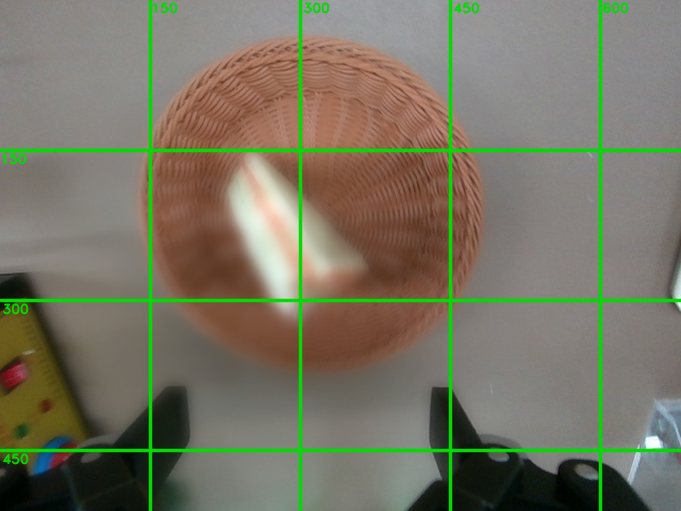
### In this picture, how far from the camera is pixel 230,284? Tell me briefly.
The distance from the camera to pixel 230,284 is 417 millimetres.

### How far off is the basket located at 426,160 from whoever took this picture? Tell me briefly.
The depth of the basket located at 426,160 is 364 millimetres.

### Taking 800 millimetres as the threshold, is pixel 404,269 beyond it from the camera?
no

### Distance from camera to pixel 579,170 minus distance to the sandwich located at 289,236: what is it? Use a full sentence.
The depth gap between the sandwich located at 289,236 and the farther pixel 579,170 is 78 millimetres.

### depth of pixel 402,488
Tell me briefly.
The distance from the camera to pixel 402,488 is 547 millimetres.

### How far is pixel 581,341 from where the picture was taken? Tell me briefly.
Pixel 581,341 sits 455 millimetres from the camera.

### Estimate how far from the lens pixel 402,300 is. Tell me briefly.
The camera sees pixel 402,300 at a depth of 406 millimetres.

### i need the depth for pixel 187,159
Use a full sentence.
As far as I can tell, pixel 187,159 is 355 millimetres from the camera.

